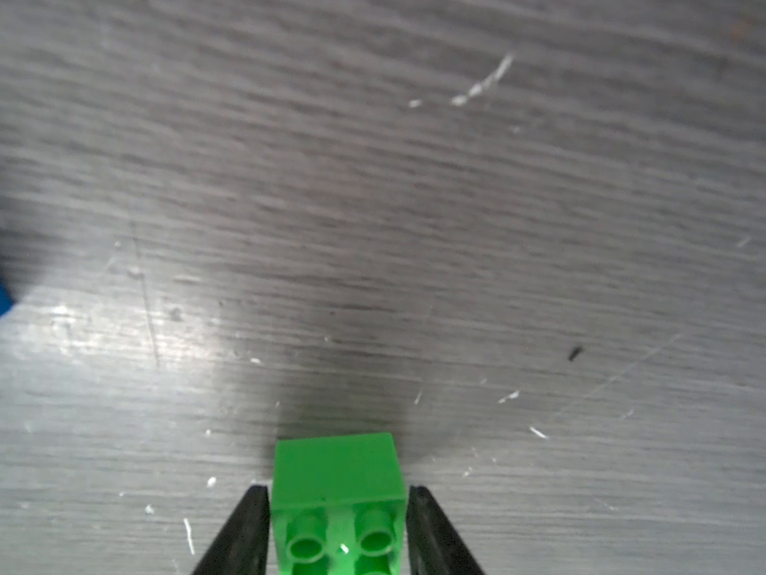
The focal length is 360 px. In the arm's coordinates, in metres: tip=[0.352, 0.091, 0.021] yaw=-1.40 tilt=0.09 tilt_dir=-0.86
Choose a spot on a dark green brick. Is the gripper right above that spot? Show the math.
Dark green brick: pixel (339, 502)
Spot straight below the gripper: (351, 503)
Gap right in the image: about -0.003 m
Gap up in the image: about 0.009 m
Image right, in the arm's axes = (cos(yaw), sin(yaw)) = (cos(-1.40), sin(-1.40)) = (0.170, -0.985)
Image up, in the arm's axes = (-sin(yaw), cos(yaw)) = (0.985, 0.170)
Move = gap right * image right + gap up * image up = -0.003 * (0.170, -0.985) + 0.009 * (0.985, 0.170) = (0.008, 0.004) m
New position = tip + move = (0.352, 0.091) + (0.008, 0.004) = (0.360, 0.095) m
Distance to move = sqrt(0.008^2 + 0.004^2) = 0.009 m
Lined up (within 0.02 m)? 0.009 < 0.02, so yes
